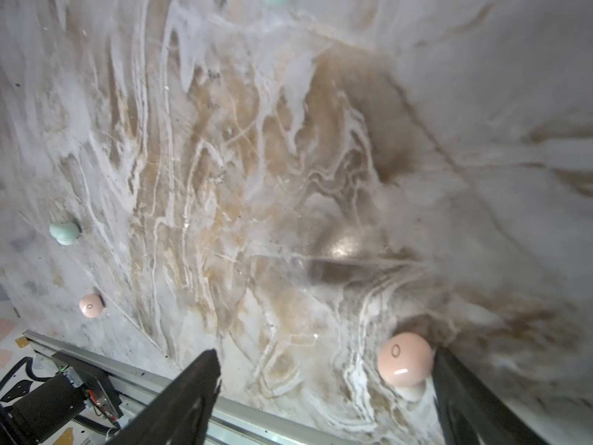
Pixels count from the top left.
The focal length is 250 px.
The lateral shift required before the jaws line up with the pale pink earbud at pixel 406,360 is 1.2 inches to the right.
